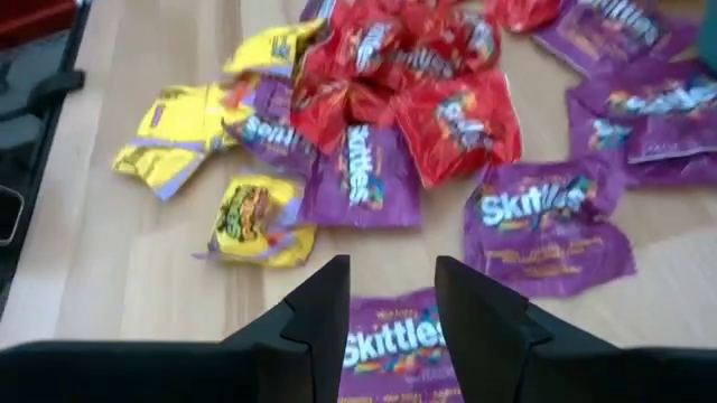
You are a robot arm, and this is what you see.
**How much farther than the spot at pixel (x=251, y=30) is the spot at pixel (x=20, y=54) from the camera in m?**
1.144 m.

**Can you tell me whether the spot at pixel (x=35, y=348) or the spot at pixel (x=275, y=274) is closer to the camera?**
The spot at pixel (x=35, y=348).

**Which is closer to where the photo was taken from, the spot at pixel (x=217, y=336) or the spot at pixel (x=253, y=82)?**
The spot at pixel (x=217, y=336).

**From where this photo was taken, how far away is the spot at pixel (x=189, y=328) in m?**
0.209 m.

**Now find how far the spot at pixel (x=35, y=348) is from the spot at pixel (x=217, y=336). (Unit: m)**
0.185 m.

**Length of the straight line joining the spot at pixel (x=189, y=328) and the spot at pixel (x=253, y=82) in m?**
0.171 m.

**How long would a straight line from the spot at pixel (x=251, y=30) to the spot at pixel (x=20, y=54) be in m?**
1.782 m.

